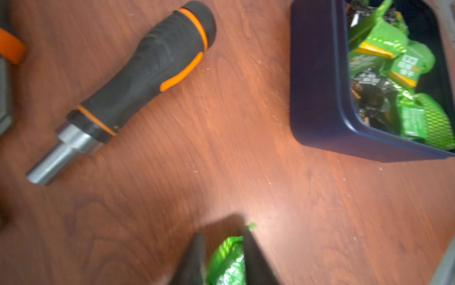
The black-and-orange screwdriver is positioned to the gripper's left.
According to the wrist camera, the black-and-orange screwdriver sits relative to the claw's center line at 4 in up.
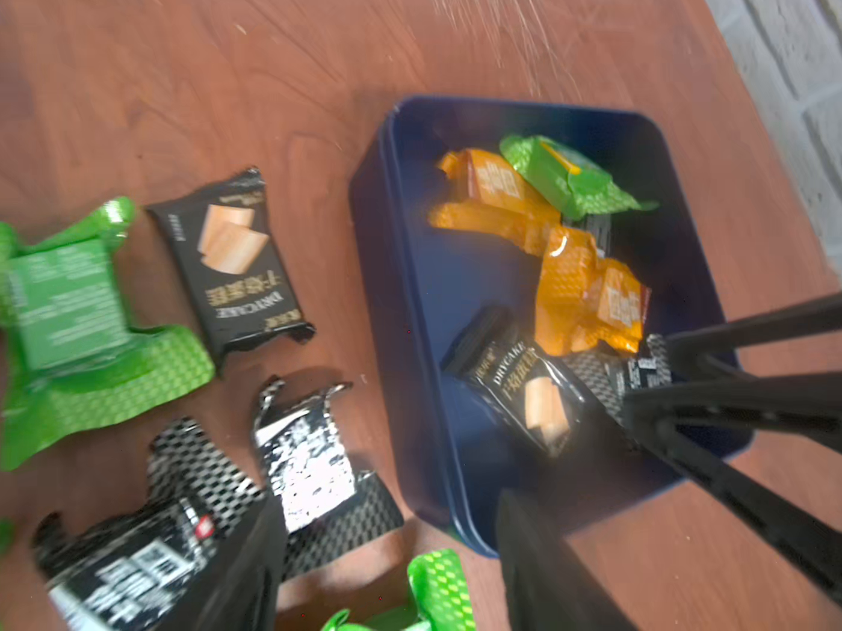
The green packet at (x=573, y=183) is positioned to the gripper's right.
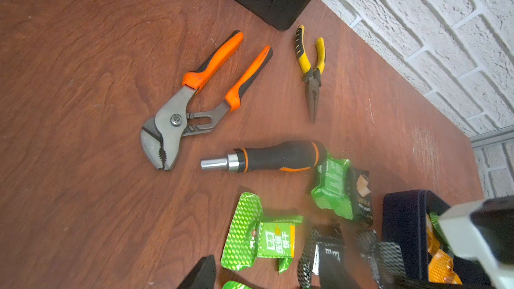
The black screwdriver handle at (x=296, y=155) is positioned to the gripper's right.
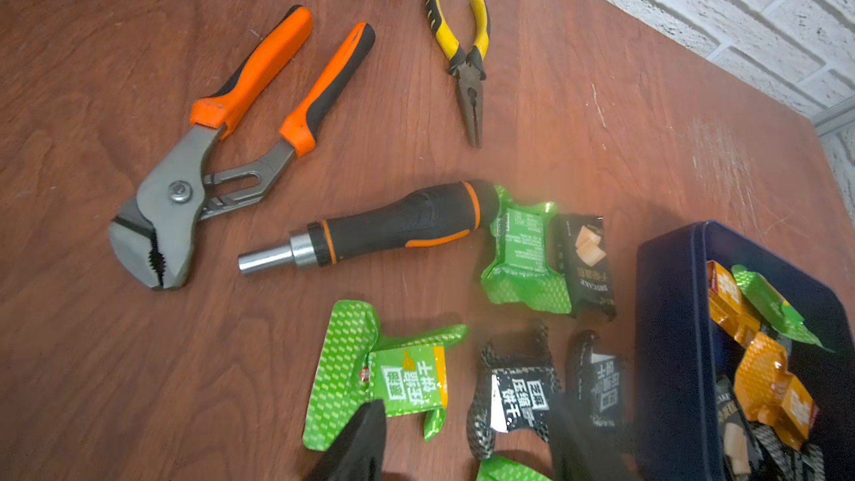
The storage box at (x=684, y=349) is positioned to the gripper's right.
